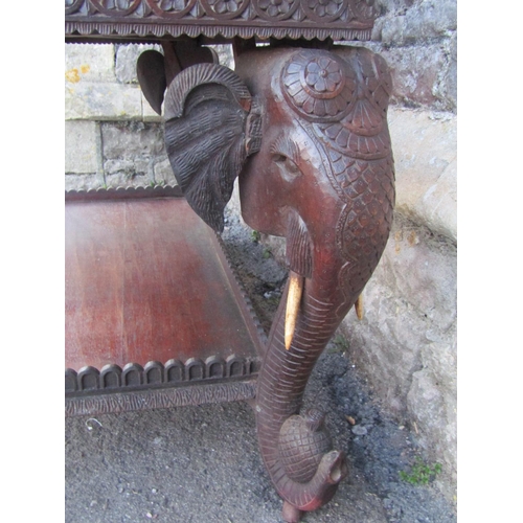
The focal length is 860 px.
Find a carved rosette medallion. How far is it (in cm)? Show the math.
Location: (318, 86)
Edges: (286, 65), (349, 108)
Apparent span = √((349 - 286)² + (108 - 65)²) = 76 px
Physical span ≈ 10.5 cm
Distance = focal length × physical span / apparent span = 860 × 10.5 / 76 = 118.8 cm
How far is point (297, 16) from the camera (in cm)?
122.8
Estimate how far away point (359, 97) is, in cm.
120.3
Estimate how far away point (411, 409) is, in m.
1.612
